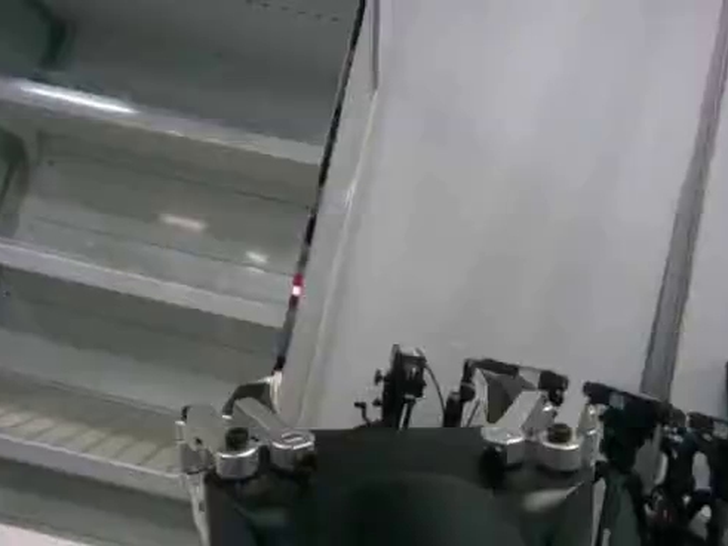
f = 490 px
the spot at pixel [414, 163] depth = 1560 mm.
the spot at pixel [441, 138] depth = 1571 mm.
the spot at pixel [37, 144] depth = 1403 mm.
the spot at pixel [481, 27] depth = 1604 mm.
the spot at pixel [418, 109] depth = 1577 mm.
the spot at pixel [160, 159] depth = 1371 mm.
